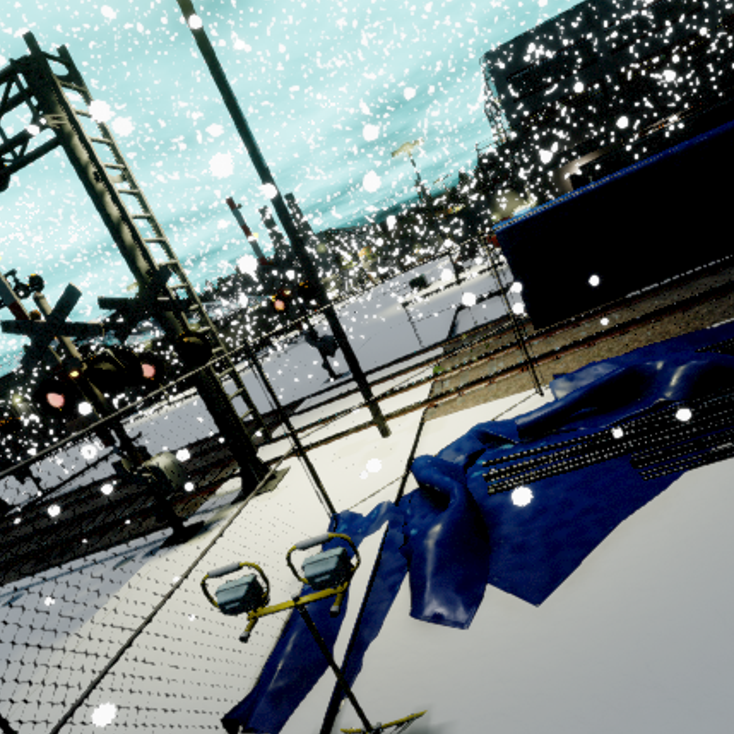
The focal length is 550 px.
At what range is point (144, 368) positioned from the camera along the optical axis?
11007mm

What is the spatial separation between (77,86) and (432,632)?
11138 millimetres

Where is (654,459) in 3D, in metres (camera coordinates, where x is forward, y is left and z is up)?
(6.06, -3.36, -1.09)

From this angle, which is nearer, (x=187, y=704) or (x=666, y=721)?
(x=666, y=721)

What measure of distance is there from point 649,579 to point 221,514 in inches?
348

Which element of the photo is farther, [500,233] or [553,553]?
[500,233]

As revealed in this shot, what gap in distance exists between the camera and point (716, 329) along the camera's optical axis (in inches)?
340

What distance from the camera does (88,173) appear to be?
10.8 metres

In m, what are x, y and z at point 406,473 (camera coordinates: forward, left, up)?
(8.91, -0.68, -1.79)

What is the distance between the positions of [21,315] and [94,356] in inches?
63.4

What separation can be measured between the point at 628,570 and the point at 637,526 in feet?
2.27

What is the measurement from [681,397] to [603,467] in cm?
156

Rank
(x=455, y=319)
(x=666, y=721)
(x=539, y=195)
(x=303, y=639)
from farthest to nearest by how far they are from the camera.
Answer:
1. (x=539, y=195)
2. (x=455, y=319)
3. (x=303, y=639)
4. (x=666, y=721)

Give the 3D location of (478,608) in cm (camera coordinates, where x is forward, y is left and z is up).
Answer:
(513, -110, -238)

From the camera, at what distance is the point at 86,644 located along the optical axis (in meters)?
8.15

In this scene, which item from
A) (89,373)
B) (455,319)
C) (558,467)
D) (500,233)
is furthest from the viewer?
(455,319)

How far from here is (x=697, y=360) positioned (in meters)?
7.10

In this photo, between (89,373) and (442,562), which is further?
(89,373)

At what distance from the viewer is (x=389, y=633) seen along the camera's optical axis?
542 cm

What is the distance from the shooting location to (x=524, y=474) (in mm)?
7052

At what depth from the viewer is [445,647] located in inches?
191

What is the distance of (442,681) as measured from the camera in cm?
447

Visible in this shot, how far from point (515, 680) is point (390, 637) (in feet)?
5.14
